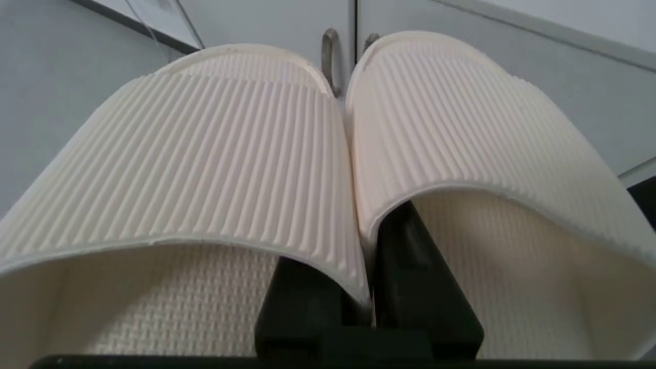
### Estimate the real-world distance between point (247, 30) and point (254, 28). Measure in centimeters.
Approximately 3 centimeters.

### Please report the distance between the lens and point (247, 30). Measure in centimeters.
Approximately 68 centimeters.

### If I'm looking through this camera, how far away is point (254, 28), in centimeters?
Approximately 66 centimeters.

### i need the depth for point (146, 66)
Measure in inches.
Approximately 42 inches.

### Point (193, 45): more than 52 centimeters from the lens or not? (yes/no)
Yes.

